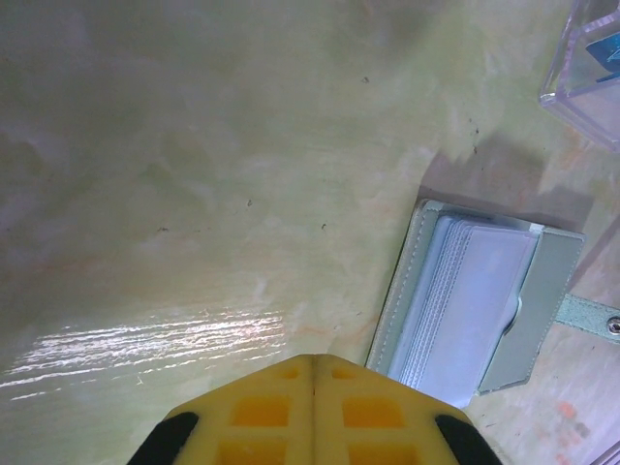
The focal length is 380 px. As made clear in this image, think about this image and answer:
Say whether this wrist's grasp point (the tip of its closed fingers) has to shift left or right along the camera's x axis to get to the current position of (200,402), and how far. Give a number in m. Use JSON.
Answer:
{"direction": "left", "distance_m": 0.021}

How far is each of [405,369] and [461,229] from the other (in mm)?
63

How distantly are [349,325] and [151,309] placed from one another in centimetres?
7.6

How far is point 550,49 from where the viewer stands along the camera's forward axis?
16.6cm

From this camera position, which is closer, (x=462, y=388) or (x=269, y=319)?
(x=269, y=319)

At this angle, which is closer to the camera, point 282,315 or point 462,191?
point 282,315

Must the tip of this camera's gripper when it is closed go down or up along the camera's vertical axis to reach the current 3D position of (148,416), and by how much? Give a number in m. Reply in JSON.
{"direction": "down", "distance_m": 0.025}

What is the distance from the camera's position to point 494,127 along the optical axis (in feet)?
0.527

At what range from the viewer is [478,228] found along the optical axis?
0.500ft

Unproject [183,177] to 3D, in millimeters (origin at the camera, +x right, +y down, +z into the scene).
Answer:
(-32, -14, 97)

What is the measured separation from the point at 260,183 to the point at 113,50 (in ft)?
0.154

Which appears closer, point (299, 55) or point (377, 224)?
point (299, 55)

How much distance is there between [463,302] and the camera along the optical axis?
0.165 meters

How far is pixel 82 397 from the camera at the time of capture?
3.93 inches

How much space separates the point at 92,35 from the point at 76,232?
0.140 feet

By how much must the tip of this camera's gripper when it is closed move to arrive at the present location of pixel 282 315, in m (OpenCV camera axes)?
(-0.010, -0.002, 0.033)

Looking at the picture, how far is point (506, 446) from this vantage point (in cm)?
29.4

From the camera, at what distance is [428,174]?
0.482 feet

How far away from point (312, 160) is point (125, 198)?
5.3cm

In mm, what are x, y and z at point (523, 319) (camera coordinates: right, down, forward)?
(124, 50, 219)

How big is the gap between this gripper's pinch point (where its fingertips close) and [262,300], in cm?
3.3

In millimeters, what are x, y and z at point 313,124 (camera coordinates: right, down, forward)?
(1, -32, 112)

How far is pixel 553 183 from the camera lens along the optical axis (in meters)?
0.205

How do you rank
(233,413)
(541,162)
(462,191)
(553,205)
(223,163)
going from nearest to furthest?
(233,413) → (223,163) → (462,191) → (541,162) → (553,205)

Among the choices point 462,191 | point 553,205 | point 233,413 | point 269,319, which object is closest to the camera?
point 233,413

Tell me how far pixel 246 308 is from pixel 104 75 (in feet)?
0.242

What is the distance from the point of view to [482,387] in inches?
8.64
